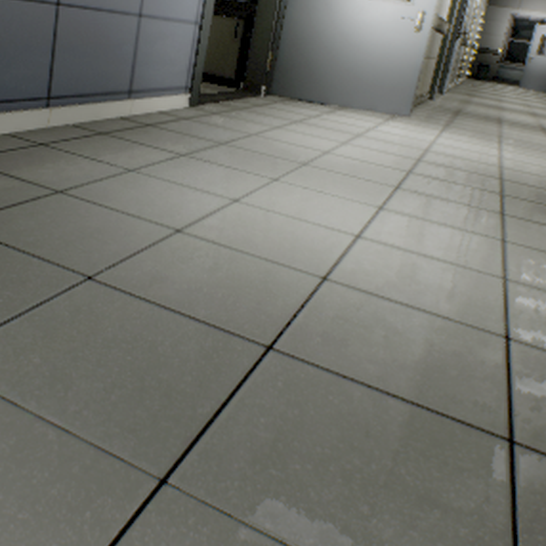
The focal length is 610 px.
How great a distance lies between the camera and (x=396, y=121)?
19.7ft

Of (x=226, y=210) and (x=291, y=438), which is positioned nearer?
(x=291, y=438)

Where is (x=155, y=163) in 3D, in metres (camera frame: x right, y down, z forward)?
(-0.55, -0.52, 2.77)

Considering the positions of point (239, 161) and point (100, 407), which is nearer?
point (100, 407)

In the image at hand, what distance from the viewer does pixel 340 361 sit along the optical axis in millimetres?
1467

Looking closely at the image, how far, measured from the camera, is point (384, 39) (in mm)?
5889

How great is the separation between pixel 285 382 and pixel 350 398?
5.2 inches

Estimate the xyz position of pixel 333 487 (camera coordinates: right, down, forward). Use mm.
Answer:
(87, 333, 1091)

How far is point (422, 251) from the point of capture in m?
2.34

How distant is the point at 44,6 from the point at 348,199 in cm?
175

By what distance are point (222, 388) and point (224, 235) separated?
0.87m

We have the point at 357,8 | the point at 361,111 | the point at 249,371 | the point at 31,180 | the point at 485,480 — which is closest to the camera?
the point at 485,480

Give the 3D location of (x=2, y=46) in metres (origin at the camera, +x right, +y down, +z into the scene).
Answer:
(-1.25, -1.04, 2.56)

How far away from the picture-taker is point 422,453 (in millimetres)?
1232

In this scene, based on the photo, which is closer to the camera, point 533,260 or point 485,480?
point 485,480

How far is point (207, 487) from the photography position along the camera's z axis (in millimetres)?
1018

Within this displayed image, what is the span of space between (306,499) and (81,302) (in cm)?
69

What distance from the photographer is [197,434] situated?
112 cm

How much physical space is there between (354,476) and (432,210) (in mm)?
1994

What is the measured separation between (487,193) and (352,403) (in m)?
2.52

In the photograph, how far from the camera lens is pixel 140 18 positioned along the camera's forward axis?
354 centimetres

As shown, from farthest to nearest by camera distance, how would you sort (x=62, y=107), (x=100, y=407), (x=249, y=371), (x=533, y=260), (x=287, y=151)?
(x=287, y=151)
(x=62, y=107)
(x=533, y=260)
(x=249, y=371)
(x=100, y=407)

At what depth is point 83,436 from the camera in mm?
1047
